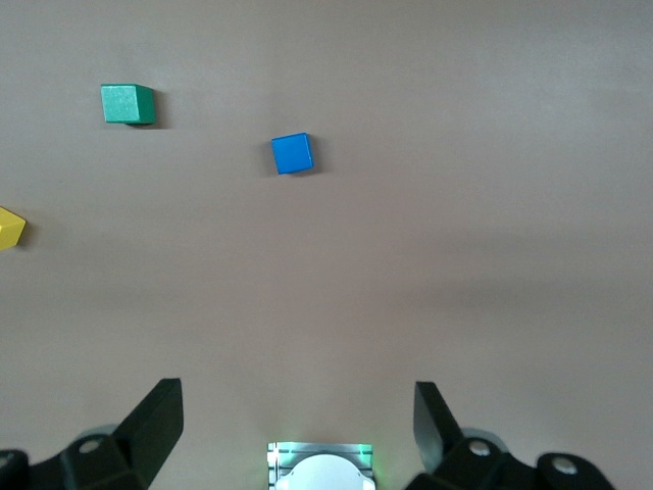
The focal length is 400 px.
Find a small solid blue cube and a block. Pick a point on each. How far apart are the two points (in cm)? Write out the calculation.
Small solid blue cube: pixel (293, 157), depth ≈ 55.1 cm
Block: pixel (128, 102), depth ≈ 52.7 cm
Difference in the image plane ≈ 23.1 cm
Depth difference = 55.1 - 52.7 = 2.4 cm
Straight-line distance = √(difference in the image plane² + depth difference²) = √(23.1² + 2.4²) = 23.2 cm
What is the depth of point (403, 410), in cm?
70.3
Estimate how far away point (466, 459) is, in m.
0.100
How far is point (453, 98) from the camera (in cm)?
57.0
